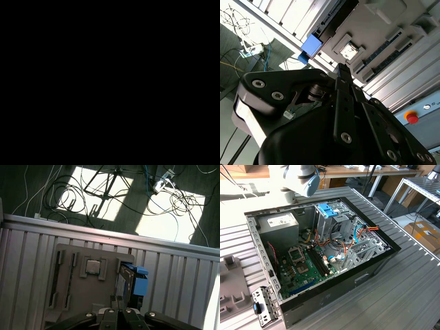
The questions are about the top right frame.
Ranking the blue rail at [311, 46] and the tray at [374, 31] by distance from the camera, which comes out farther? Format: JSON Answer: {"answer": "tray"}
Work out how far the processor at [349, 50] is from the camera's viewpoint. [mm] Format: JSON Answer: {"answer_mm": 334}
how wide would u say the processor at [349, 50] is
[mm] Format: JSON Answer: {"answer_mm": 33}
